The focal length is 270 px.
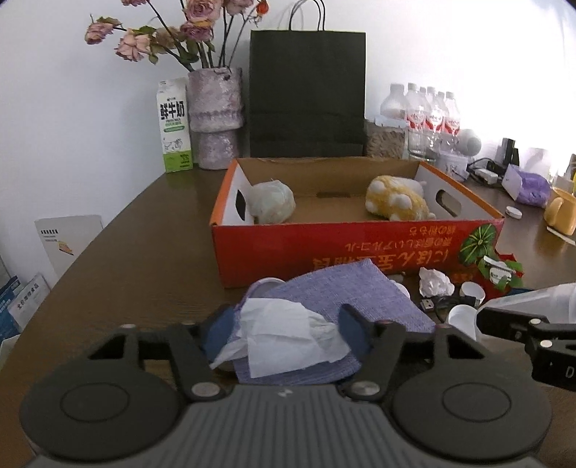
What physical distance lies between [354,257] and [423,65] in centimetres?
65.1

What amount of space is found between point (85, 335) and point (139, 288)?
3.26 inches

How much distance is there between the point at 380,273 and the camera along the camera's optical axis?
0.725 ft

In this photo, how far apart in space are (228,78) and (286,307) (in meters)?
0.521

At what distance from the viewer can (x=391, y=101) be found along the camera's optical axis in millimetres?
624

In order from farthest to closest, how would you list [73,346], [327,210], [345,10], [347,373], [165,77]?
[165,77], [345,10], [327,210], [73,346], [347,373]

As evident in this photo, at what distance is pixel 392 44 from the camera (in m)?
0.546

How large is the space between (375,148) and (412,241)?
41.0cm

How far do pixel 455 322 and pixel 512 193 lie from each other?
549 mm

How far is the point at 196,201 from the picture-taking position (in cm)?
45.7

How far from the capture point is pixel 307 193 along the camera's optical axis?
45.4 cm

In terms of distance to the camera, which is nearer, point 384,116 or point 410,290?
point 410,290

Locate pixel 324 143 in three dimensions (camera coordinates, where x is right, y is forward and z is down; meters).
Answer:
(0.082, 0.580, -0.201)

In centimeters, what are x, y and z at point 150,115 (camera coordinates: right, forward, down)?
(-38.1, 63.9, -33.2)

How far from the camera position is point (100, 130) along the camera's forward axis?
2.117 ft

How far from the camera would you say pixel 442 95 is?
58.9cm

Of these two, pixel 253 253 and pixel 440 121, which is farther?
pixel 440 121

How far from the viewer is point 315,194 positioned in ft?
1.496

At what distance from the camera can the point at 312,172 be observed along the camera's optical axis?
437mm

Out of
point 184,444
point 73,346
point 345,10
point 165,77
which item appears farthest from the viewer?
point 165,77

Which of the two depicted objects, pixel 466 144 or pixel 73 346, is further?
pixel 466 144

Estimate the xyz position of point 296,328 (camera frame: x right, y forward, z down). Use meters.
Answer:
(0.005, 0.152, 0.055)

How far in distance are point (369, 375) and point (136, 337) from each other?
7.6cm
